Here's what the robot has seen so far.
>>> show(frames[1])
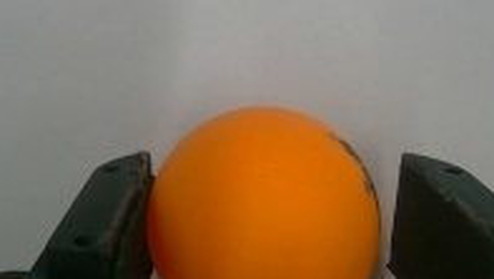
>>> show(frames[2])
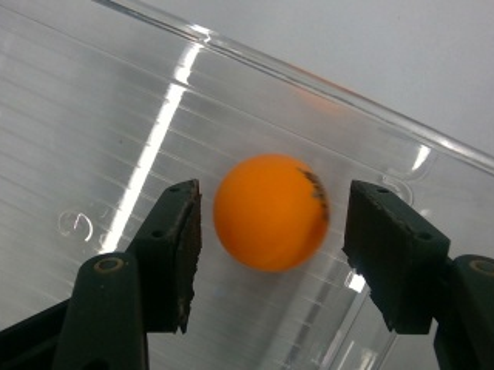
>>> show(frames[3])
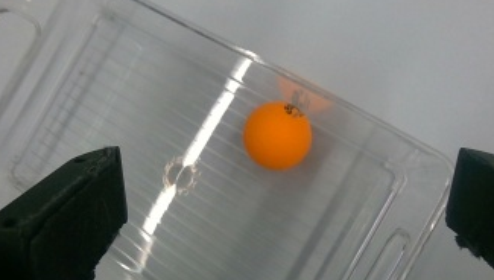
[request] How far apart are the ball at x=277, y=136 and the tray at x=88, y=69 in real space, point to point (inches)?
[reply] 6.7 inches
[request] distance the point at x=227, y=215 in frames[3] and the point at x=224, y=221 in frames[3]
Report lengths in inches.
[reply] 0.2 inches
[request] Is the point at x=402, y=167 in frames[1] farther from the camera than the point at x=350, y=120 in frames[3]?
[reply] No
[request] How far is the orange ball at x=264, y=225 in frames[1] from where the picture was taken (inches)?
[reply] 2.8 inches
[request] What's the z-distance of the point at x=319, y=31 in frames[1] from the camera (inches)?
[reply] 5.0 inches
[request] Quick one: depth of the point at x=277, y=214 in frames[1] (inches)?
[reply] 2.8 inches
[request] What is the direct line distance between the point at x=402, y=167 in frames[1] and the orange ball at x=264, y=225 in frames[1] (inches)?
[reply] 1.3 inches
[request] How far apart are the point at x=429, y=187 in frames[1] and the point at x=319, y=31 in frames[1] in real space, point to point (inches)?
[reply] 2.1 inches
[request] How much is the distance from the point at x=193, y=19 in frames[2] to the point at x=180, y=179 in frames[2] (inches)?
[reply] 2.8 inches
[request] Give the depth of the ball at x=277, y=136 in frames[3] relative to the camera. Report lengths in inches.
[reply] 7.2 inches
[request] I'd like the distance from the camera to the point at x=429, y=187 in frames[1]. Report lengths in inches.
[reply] 3.3 inches
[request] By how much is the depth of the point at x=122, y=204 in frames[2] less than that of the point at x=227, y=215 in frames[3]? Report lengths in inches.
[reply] 2.9 inches
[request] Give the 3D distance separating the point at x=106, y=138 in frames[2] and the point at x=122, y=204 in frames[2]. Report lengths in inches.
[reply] 1.2 inches
